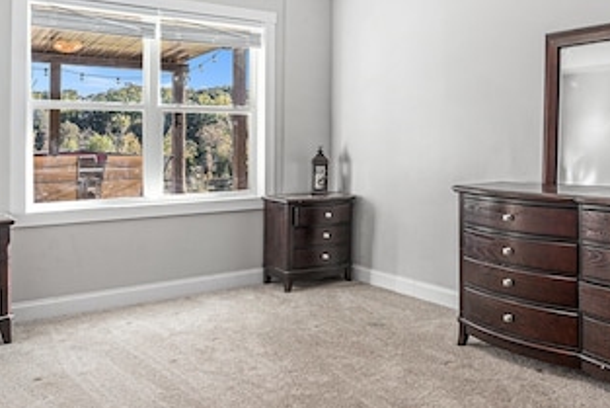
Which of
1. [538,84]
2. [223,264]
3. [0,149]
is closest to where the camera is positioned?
[538,84]

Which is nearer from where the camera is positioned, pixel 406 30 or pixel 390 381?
pixel 390 381

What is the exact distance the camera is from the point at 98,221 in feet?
15.3

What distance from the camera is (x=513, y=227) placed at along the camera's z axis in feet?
10.6

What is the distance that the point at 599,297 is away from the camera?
9.28 feet

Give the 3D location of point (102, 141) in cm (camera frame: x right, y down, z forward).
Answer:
(-145, -47, 481)

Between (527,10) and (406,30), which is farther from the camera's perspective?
(406,30)

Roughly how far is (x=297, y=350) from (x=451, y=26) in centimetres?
240

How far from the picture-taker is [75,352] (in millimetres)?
3802

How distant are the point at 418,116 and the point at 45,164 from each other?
2.65 metres

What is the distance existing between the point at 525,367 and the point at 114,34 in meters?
3.60

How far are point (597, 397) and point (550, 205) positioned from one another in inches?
35.0

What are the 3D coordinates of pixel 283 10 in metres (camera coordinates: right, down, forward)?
(-0.18, -1.64, 5.31)

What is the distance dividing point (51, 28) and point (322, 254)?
256cm

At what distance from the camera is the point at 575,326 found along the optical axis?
9.76ft

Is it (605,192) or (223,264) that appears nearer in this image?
(605,192)

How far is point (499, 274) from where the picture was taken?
3328mm

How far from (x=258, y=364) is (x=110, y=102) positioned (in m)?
2.37

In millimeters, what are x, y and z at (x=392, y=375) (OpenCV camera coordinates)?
(446, 841, 3220)

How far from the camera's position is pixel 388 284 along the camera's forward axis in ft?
16.4

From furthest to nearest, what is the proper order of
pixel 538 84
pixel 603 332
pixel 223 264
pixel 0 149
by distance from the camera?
pixel 223 264
pixel 0 149
pixel 538 84
pixel 603 332

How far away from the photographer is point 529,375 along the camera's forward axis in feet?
10.3

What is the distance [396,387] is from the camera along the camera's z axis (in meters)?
3.07
